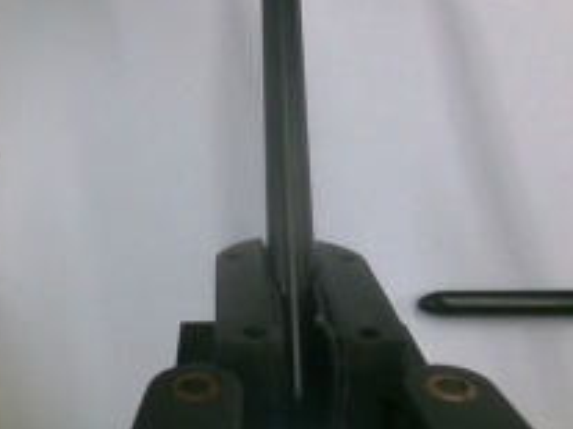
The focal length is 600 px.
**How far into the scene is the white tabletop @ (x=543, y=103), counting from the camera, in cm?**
roughly 19.1 centimetres

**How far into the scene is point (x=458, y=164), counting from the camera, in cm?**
roughly 18.7 centimetres

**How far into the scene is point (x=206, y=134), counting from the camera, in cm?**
roughly 20.0 centimetres

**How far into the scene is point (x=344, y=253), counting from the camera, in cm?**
roughly 11.1 centimetres

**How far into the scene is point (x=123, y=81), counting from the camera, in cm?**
roughly 21.0 centimetres

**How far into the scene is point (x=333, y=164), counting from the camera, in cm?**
roughly 19.2 centimetres

